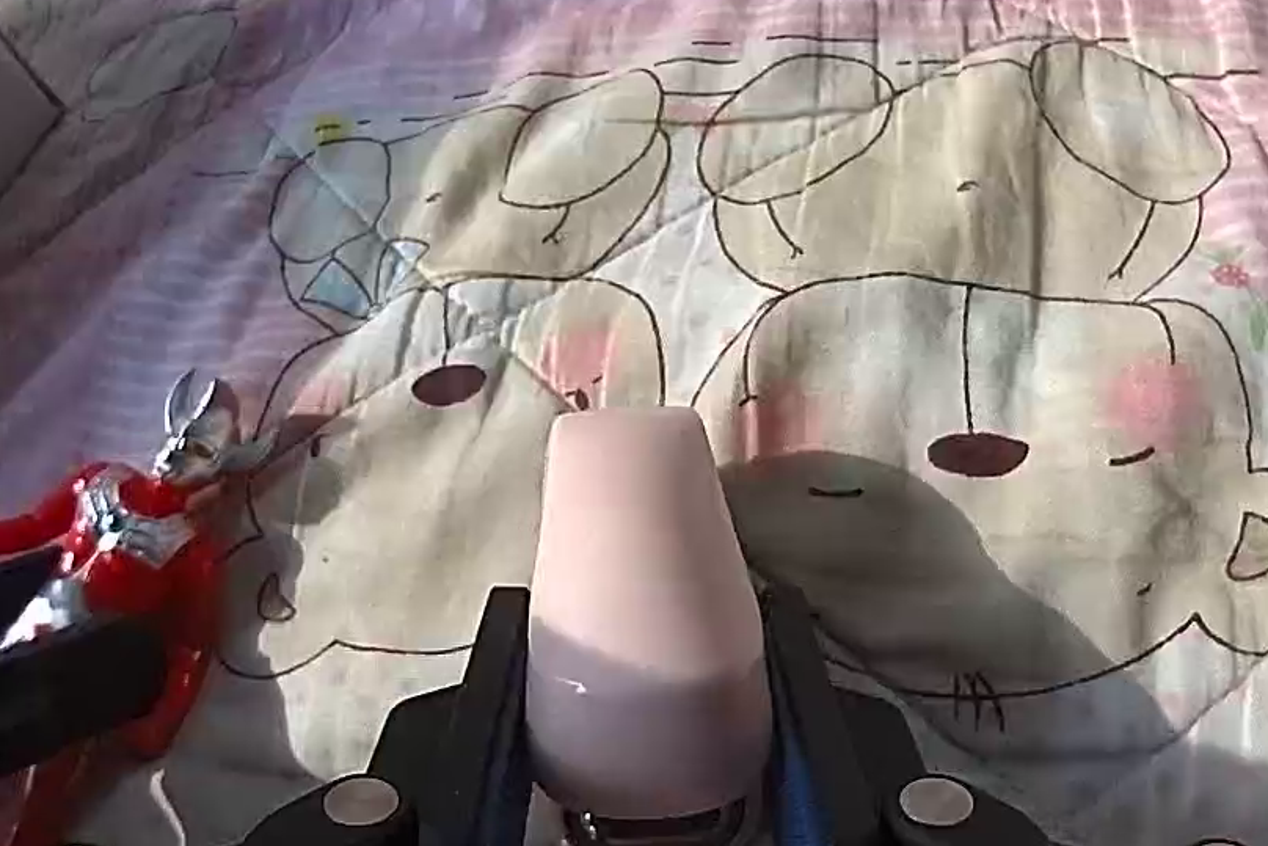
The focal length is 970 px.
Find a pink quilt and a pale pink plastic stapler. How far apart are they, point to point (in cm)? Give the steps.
Pink quilt: pixel (1226, 137), depth ≈ 14.9 cm
Pale pink plastic stapler: pixel (642, 633), depth ≈ 9.1 cm
Difference in the image plane ≈ 12.6 cm
Depth difference = 14.9 - 9.1 = 5.8 cm
Straight-line distance = sqrt(difference in the image plane^2 + depth difference^2) = sqrt(12.6^2 + 5.8^2) = 13.9 cm
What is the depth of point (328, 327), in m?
0.177
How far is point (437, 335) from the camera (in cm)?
16.9
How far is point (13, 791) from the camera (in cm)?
13.5
